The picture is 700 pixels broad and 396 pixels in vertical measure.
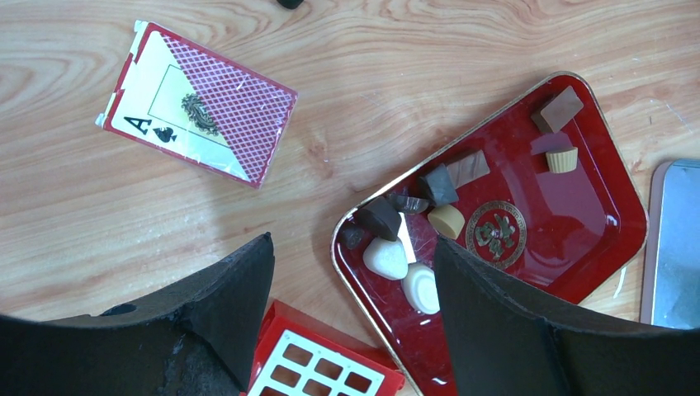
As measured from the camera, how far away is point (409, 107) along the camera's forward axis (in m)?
0.258

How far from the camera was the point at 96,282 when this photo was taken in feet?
0.697

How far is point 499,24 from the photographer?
27.4 cm

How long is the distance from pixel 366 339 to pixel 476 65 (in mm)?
220

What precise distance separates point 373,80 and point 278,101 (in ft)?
0.241

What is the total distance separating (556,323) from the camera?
6.5 centimetres

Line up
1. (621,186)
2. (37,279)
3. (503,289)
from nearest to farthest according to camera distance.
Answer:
(503,289) < (37,279) < (621,186)

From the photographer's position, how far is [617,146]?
0.282 meters

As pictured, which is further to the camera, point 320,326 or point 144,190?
point 320,326

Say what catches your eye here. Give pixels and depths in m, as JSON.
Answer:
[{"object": "white grid", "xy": [318, 371], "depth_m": 0.216}]

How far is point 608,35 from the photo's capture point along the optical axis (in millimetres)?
300

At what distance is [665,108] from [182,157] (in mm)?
403

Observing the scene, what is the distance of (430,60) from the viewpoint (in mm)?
261

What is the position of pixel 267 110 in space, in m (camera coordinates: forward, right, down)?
(0.213, -0.054, -0.054)

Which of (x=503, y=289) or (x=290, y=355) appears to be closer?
(x=503, y=289)

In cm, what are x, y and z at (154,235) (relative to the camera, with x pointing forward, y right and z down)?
(22.0, -12.5, 2.1)

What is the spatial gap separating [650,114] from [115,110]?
1.361 ft

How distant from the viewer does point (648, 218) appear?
0.294 meters
